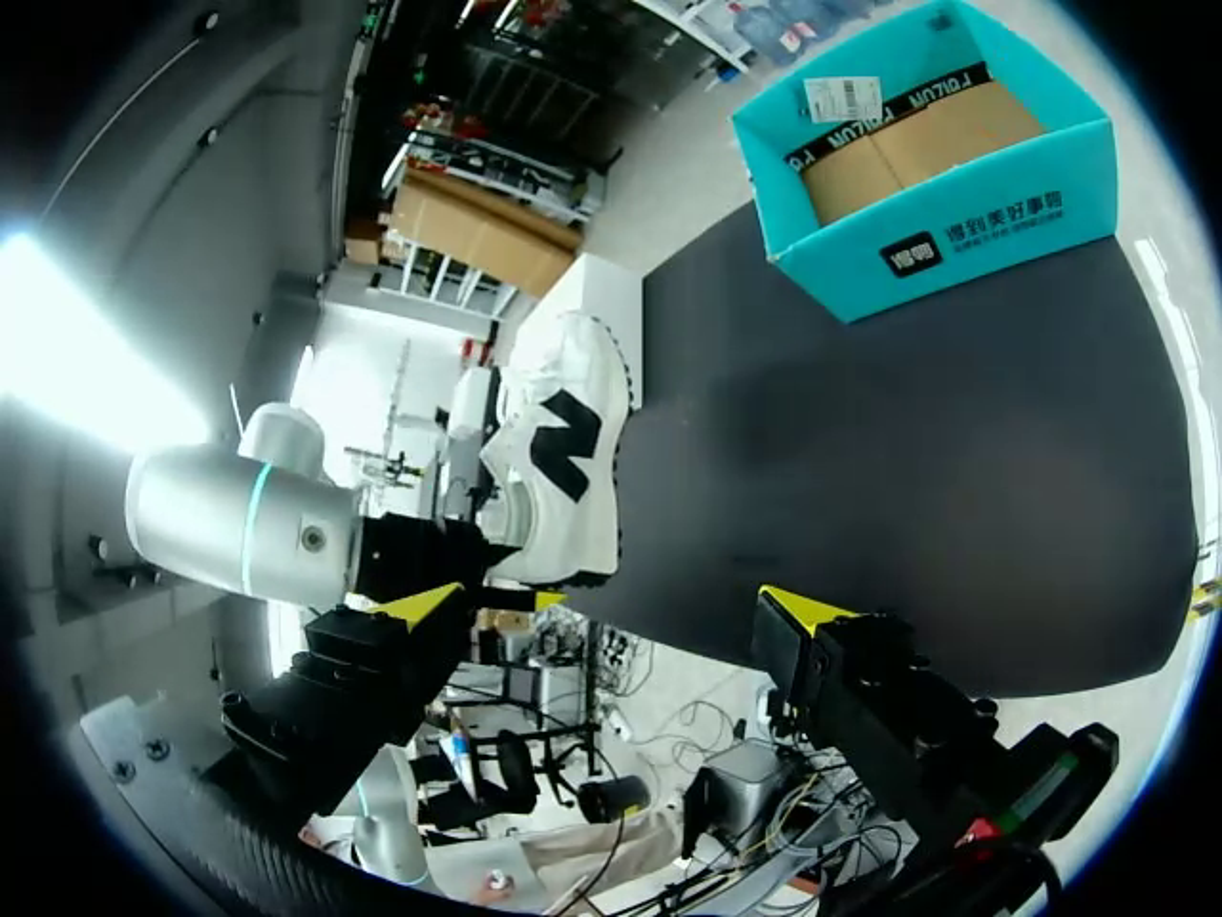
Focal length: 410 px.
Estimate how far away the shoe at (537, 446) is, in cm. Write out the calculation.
Actual size ≈ 12.4 cm
Opposite edges: (488, 443), (616, 452)
Size in the image = √((616 − 488)² + (452 − 443)²) = 128 px
Depth = focal length × actual size ÷ size in the image = 410 × 12.4 ÷ 128 = 39.7 cm
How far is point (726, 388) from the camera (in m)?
0.567
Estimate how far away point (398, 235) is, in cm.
336.5
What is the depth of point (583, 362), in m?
0.396
